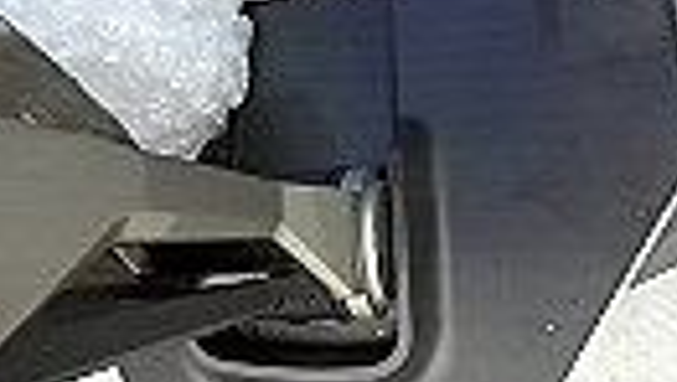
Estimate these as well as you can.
### Which is closest to the camera between the spot at pixel 638,100 and the spot at pixel 193,116?
The spot at pixel 638,100.

### If I drew a straight line from the dark body plate seen at 545,203 to the spot at pixel 457,348, how long would it be?
13.2cm.

### Give the depth of the spot at pixel 457,49 relative to the camera.
40.6cm.

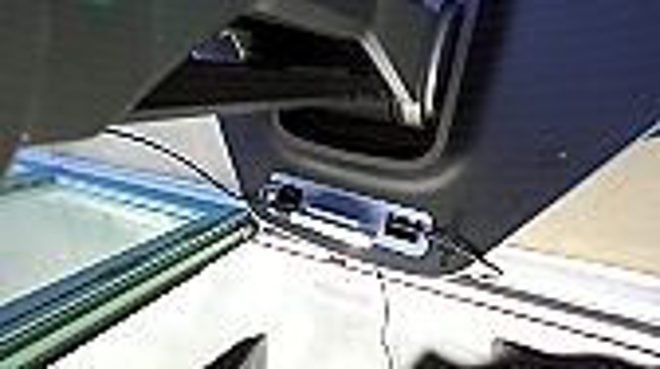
### Which is closest to the camera between the spot at pixel 72,49 and the spot at pixel 587,304?
The spot at pixel 72,49.

### If I drew a straight line from the spot at pixel 449,229 to the spot at pixel 587,304, how long would it be?
34.5cm.

### Give the depth of the spot at pixel 449,229 relative to the camera.
39.2cm.

